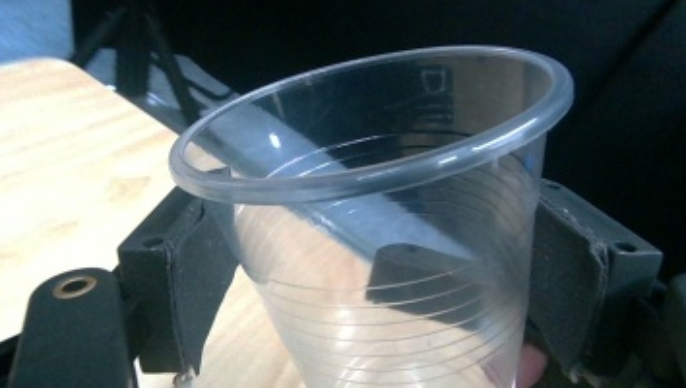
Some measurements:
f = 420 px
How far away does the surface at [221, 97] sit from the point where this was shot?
58 inches
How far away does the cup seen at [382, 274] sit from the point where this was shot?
3 inches
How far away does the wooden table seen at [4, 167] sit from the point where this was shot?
11 inches
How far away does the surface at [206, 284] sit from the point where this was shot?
3 inches
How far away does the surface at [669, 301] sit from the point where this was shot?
3 inches
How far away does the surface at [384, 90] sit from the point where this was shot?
6 inches
